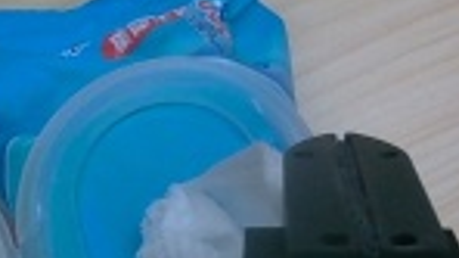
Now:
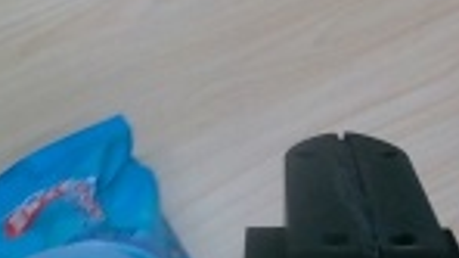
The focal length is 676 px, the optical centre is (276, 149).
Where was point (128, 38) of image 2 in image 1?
out of view
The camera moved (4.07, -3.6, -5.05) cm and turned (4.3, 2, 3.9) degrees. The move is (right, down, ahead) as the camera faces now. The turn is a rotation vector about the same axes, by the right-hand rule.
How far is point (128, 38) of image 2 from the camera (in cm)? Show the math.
In image 1: out of view, so can't triangulate
Depth ~ 37.7 cm
